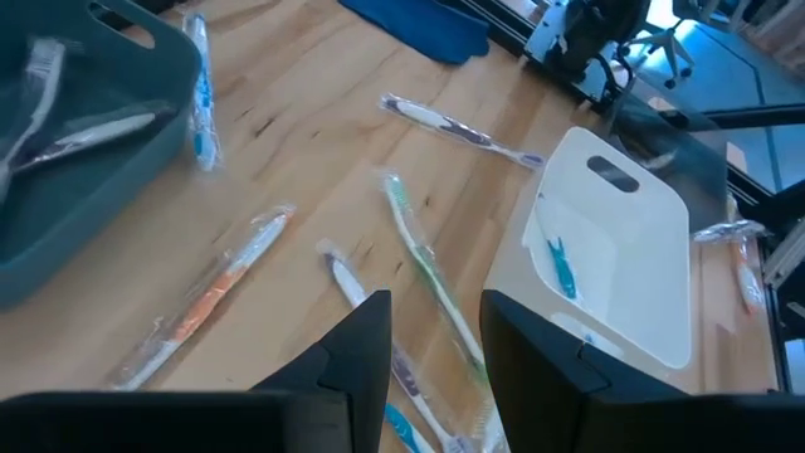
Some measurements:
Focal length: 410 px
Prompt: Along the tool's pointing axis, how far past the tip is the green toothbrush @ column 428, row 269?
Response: 0.205 m

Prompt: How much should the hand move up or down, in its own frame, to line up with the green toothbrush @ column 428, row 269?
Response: down 0.088 m

